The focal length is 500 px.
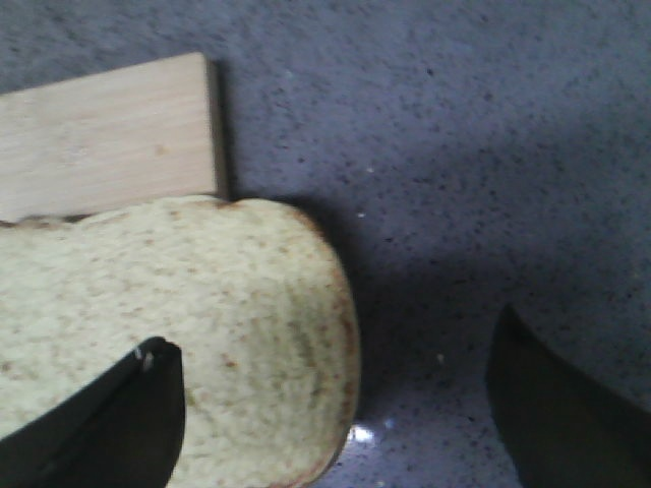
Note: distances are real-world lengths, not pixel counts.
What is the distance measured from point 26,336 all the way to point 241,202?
0.099 metres

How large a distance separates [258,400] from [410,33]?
0.168 metres

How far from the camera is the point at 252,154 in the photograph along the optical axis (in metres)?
0.226

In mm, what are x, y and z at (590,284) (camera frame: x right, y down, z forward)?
(105, 20, 198)

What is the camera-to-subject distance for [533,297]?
200 mm

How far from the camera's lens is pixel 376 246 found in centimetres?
21.2

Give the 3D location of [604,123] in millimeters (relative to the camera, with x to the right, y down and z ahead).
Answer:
(116, -45, 208)

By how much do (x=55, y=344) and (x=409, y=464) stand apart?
0.144m

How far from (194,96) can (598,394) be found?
186mm

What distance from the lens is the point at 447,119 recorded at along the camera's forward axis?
21.7 centimetres

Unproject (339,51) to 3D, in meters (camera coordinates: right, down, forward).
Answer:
(0.008, -0.083, 0.229)

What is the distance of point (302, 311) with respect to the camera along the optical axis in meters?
0.178

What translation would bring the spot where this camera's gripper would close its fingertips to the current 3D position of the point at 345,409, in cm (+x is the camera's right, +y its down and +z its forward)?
(0.5, 2.8, 5.5)

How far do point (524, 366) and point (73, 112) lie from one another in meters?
0.209

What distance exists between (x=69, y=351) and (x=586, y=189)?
21.3cm

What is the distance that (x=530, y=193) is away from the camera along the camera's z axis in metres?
0.207

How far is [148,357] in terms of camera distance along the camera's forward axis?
0.101 m

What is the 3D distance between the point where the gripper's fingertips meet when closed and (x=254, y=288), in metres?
0.072

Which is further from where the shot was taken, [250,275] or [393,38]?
[393,38]

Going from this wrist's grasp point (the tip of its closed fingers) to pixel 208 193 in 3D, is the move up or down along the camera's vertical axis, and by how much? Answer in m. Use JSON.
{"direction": "up", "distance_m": 0.048}

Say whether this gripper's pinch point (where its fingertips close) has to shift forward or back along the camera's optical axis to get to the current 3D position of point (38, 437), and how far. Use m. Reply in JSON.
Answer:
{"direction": "back", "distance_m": 0.041}

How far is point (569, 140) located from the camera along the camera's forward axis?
0.684ft

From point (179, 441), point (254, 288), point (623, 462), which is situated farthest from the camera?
point (254, 288)

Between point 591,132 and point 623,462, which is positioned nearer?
point 623,462

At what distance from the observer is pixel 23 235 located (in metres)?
0.201

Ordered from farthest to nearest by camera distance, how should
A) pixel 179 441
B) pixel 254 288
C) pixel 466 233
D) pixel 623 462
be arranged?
pixel 466 233 → pixel 254 288 → pixel 179 441 → pixel 623 462
